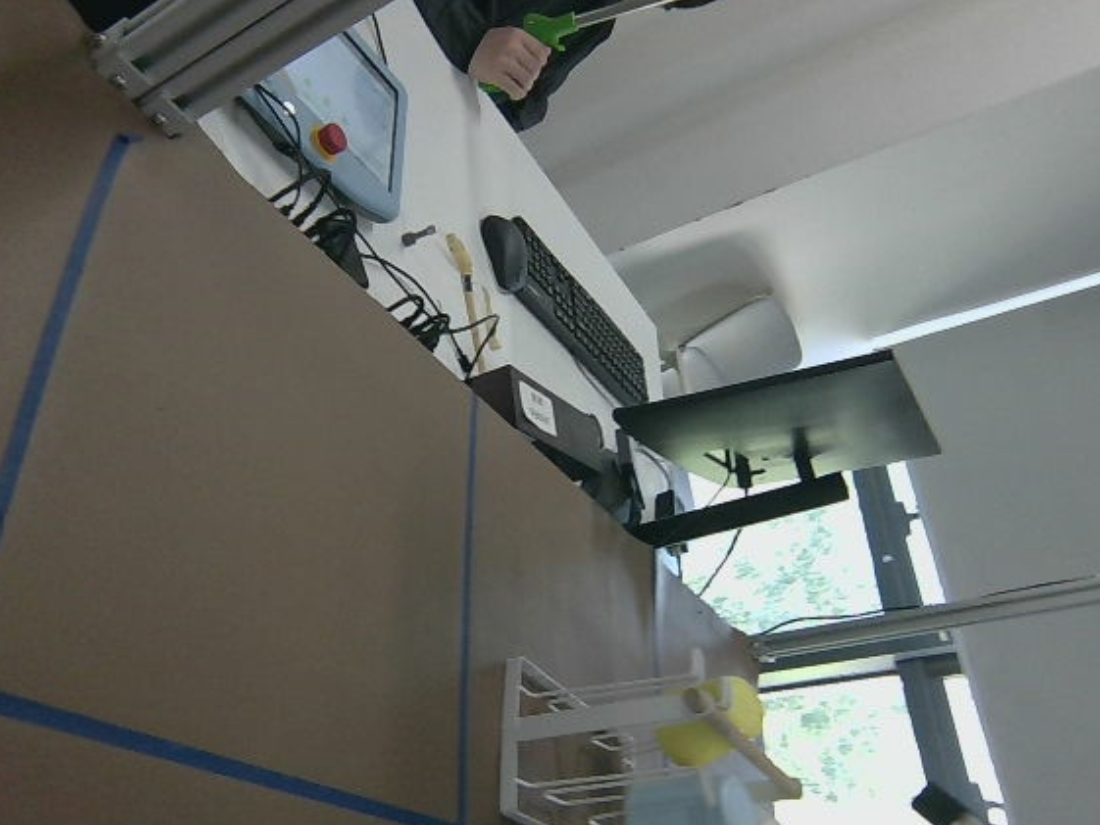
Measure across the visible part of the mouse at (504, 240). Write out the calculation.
Physical span ≈ 10.3 cm
Endpoints: (496, 215), (519, 288)
Span in the image = √((519 - 496)² + (288 - 215)²) = 77 px
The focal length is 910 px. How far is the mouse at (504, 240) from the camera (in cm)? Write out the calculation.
Depth = focal length × physical span / span in the image = 910 × 10.3 / 77 = 121.7 cm
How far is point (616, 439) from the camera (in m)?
1.33
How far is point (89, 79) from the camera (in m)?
0.55
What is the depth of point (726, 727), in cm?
70.4
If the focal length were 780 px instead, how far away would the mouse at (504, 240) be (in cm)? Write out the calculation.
Depth = focal length × physical span / span in the image = 780 × 10.3 / 77 = 104.3 cm
